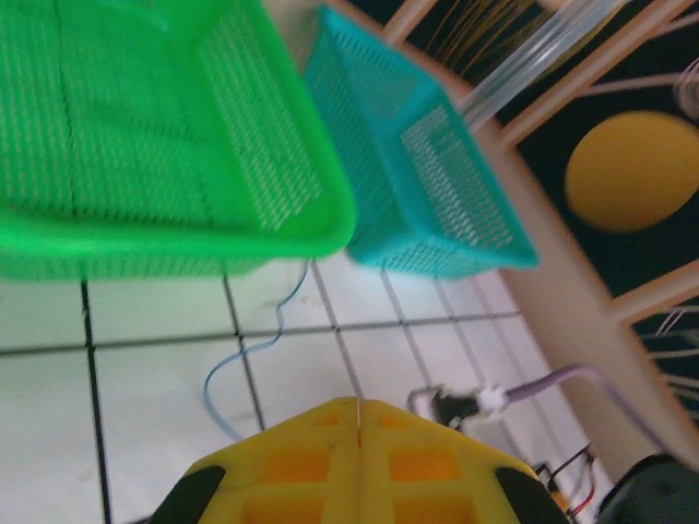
Operator: is point x=563, y=452 behind point x=46, y=260 depth-wise
Robot: yes
Operator: Is the camera more than 0.2 m away from point x=322, y=119?
Robot: yes
Operator: What is the depth value of point x=668, y=282? Give it in m.
Robot: 0.597 m
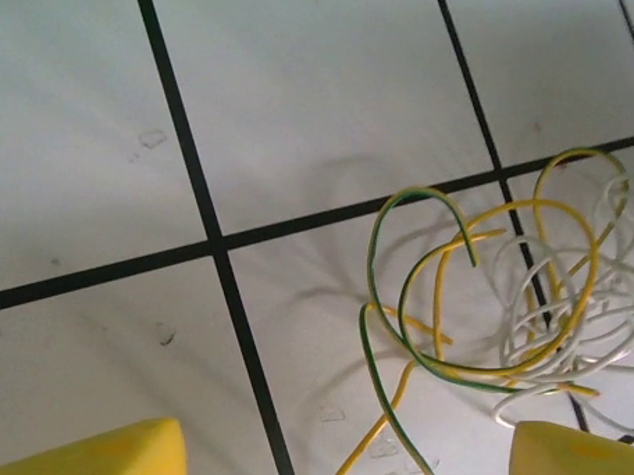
Operator: Is the camera more than 0.2 m away from point x=6, y=167?
Robot: no
Operator: What is the depth value of point x=35, y=293? Give it in m.
Robot: 0.122 m
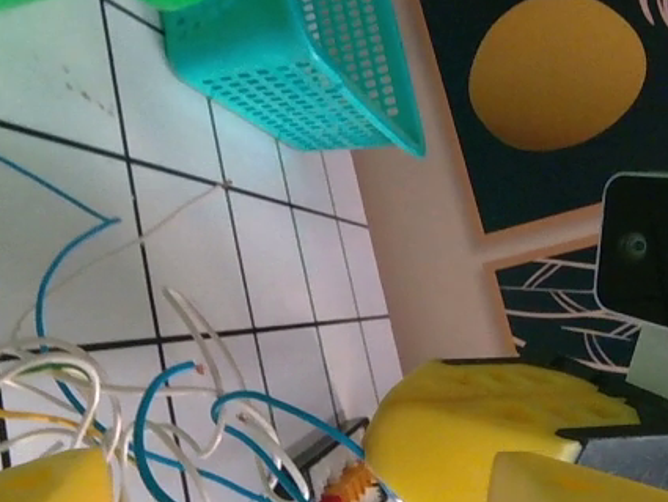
Operator: Is the camera more than 0.33 m away from point x=557, y=96?
Robot: yes
Operator: What is the depth value of point x=492, y=134? Give it in m.
Robot: 0.725 m
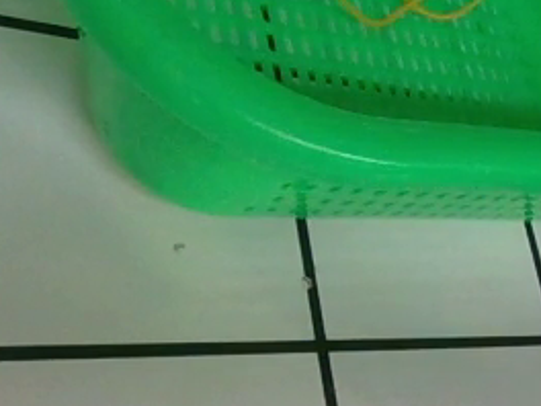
Operator: Is the camera more than 0.1 m away from point x=261, y=228?
Robot: yes
Operator: What is the depth value of point x=197, y=197? Give it in m.
Robot: 0.231 m
